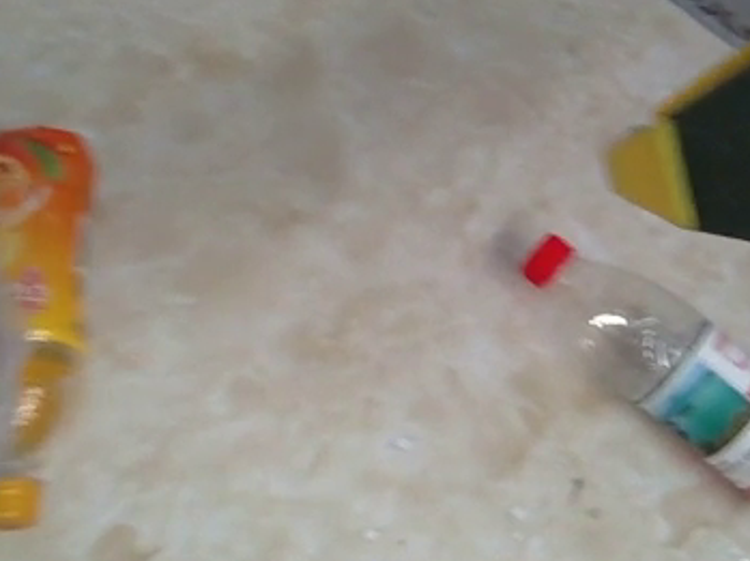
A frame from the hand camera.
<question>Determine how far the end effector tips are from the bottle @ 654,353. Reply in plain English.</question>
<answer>It's 0.41 m.</answer>
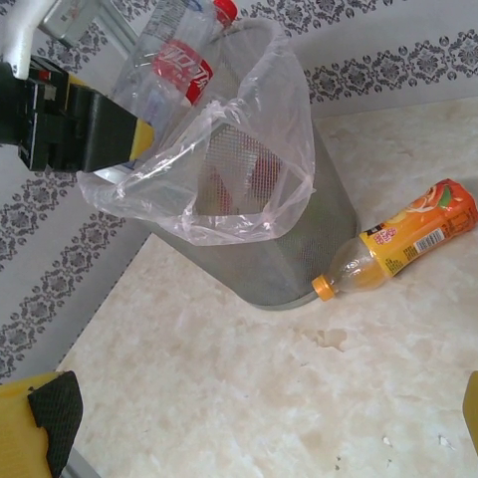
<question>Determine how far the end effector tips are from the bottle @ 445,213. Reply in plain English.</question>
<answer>It's 0.39 m.</answer>
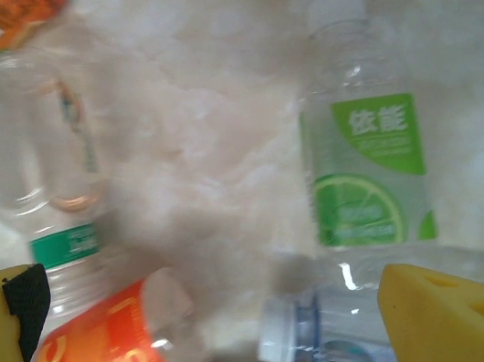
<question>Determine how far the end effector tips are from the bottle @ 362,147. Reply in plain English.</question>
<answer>It's 0.11 m.</answer>
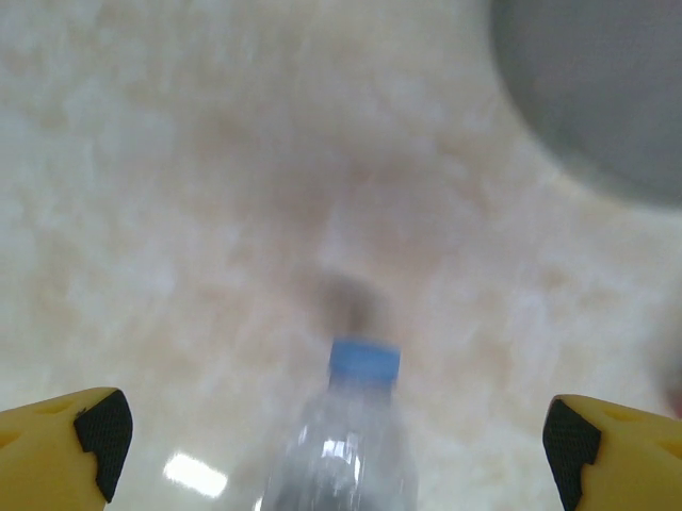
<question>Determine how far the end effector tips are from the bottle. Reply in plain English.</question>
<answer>It's 0.14 m.</answer>
